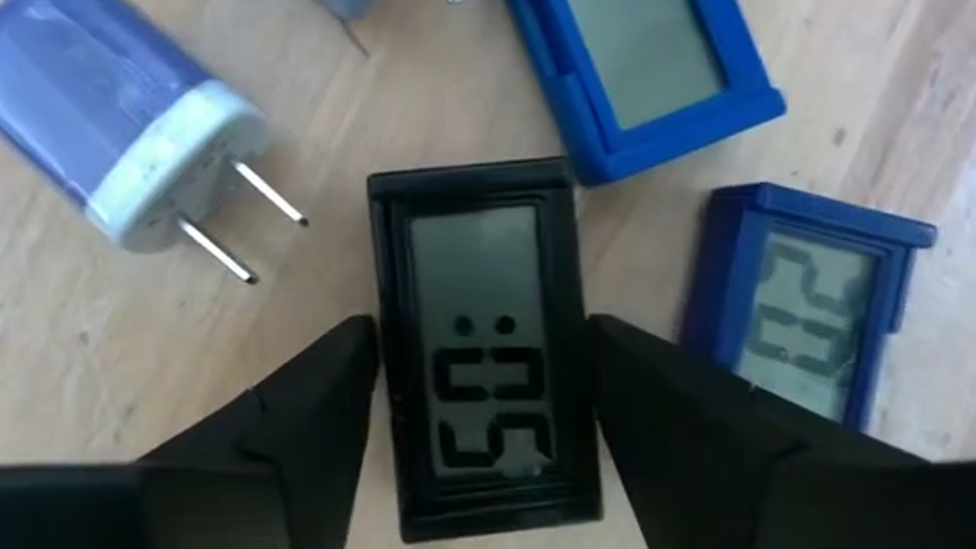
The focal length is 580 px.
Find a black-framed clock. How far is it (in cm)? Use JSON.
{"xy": [485, 344], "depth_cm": 9.4}
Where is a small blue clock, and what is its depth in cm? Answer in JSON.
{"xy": [801, 299], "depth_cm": 10.4}
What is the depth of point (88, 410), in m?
0.108
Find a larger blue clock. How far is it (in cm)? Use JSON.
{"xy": [631, 22], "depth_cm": 10.2}
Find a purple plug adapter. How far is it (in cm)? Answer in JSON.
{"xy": [115, 102], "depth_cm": 7.5}
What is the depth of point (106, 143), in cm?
7.5
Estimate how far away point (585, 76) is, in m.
0.098
